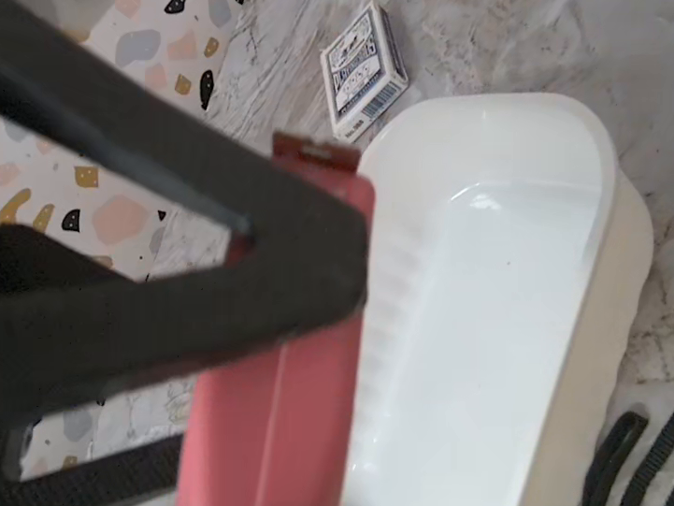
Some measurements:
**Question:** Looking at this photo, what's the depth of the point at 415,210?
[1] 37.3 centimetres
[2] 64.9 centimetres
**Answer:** 1

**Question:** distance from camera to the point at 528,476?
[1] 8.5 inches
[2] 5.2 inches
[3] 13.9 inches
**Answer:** 1

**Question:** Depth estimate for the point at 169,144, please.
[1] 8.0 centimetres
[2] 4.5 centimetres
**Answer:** 1

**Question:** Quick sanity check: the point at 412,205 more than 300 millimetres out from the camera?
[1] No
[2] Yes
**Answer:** 2

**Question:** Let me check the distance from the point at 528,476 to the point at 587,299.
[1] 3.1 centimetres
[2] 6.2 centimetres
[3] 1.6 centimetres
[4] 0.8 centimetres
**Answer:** 2

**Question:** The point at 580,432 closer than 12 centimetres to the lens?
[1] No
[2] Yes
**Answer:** 1

